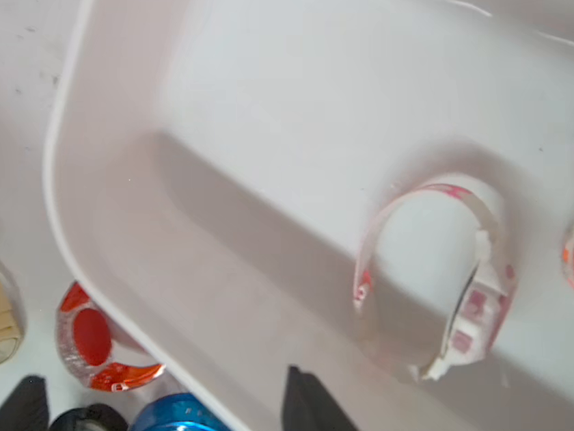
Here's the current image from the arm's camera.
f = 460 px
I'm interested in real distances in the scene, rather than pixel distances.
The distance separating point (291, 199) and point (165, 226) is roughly 2.5 inches.
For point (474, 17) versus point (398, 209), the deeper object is point (398, 209).
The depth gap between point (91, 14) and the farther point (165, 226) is 2.5 inches.
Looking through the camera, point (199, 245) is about 9.0 inches away.
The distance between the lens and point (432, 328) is 8.3 inches.
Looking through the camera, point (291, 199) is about 8.5 inches away.
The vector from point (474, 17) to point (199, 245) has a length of 5.7 inches.
